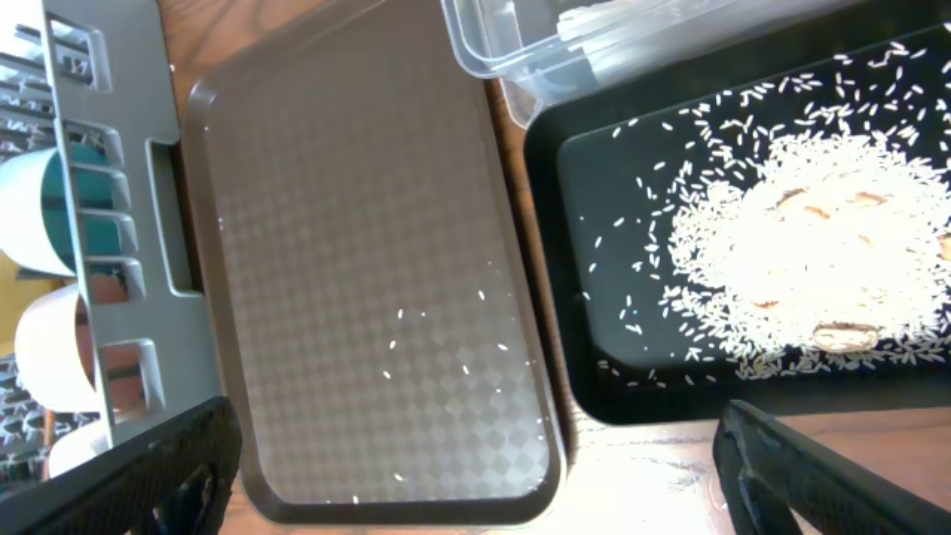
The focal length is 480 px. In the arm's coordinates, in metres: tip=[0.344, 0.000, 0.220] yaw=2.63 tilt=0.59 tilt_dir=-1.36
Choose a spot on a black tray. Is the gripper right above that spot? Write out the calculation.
Black tray: pixel (587, 357)
Spot straight below the gripper: (620, 323)
Offset right in the picture ≈ -0.020 m
Offset up in the picture ≈ -0.023 m
Picture right, in the arm's axes = (cos(yaw), sin(yaw)) = (cos(2.63), sin(2.63)) = (-0.872, 0.490)
Picture up, in the arm's axes = (-sin(yaw), cos(yaw)) = (-0.490, -0.872)
Move = offset right · picture right + offset up · picture up = -0.020 · (-0.872, 0.490) + (-0.023) · (-0.490, -0.872) = (0.029, 0.010) m
New position = tip + move = (0.344, 0.000) + (0.029, 0.010) = (0.373, 0.010) m
Length of the move = √(0.029² + 0.010²) = 0.031 m
Lined up (within 0.02 m)? 0.031 ≥ 0.02, so no
